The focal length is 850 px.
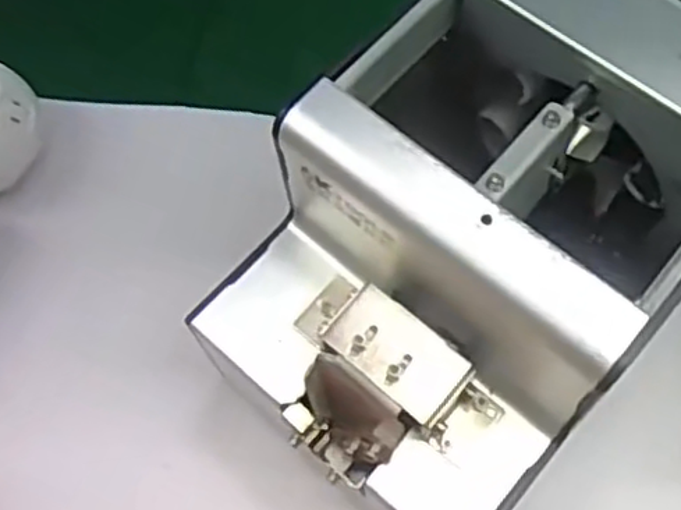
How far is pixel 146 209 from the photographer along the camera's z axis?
1.340 ft

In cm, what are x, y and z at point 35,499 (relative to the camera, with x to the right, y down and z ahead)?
(-13.0, 10.4, 37.6)

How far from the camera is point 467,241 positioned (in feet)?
0.797

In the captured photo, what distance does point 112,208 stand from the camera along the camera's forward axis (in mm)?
408

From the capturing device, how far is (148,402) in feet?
1.256

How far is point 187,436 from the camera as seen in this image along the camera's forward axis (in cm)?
37.5

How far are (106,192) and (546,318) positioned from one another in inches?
9.65

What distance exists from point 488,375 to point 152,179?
0.198 m

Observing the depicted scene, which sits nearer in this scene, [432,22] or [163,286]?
[432,22]

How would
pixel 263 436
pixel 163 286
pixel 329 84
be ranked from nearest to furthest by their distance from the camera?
pixel 329 84
pixel 263 436
pixel 163 286

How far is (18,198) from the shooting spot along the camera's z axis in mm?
414

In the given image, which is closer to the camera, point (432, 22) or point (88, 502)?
point (432, 22)

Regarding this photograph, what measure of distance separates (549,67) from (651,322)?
0.100m

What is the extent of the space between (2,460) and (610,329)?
27.6 centimetres

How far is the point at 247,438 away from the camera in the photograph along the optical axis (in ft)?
1.194

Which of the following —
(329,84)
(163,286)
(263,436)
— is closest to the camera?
(329,84)

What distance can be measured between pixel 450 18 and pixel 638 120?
0.074 meters

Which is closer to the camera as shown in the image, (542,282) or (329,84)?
(542,282)

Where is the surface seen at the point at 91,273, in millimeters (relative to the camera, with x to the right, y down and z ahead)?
(-115, 8, 403)

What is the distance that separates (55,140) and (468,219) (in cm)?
24.6

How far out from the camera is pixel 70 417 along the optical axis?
15.11 inches

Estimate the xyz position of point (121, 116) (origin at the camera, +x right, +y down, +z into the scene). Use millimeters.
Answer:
(-103, -65, 403)

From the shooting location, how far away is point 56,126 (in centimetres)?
40.9
